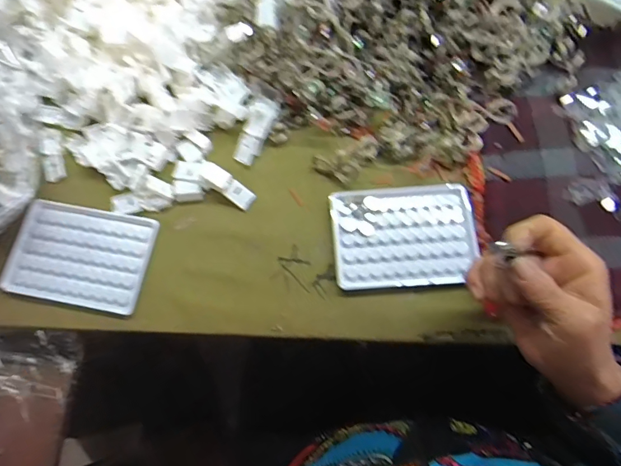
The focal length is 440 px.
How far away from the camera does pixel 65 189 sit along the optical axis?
1.431 feet

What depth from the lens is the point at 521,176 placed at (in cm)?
43.9

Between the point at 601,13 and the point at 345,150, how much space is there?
0.31 metres

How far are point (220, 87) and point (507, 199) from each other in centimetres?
30.5

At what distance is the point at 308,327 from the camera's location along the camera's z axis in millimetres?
404

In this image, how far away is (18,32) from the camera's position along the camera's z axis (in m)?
0.46

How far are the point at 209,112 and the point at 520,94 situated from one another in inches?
12.45

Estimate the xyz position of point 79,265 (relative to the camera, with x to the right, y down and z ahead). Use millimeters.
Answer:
(-220, 31, 410)

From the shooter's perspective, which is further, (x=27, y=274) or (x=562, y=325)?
(x=27, y=274)

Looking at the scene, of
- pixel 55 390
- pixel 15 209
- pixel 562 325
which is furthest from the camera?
pixel 55 390

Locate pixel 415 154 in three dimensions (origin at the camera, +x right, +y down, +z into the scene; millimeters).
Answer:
(103, -78, 446)

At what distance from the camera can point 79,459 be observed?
1.890ft

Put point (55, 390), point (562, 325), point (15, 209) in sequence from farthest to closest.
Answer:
1. point (55, 390)
2. point (15, 209)
3. point (562, 325)

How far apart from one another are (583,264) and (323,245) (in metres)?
0.21

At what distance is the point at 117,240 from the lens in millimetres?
419

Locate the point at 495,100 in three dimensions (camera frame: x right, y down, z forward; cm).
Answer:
(18.5, -13.3, 45.4)

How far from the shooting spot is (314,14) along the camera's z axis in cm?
42.6

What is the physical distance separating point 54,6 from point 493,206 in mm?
487

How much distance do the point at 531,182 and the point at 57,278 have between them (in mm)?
459

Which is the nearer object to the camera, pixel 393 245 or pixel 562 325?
pixel 562 325

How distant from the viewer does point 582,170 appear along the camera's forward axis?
438 millimetres

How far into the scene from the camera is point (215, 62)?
465mm
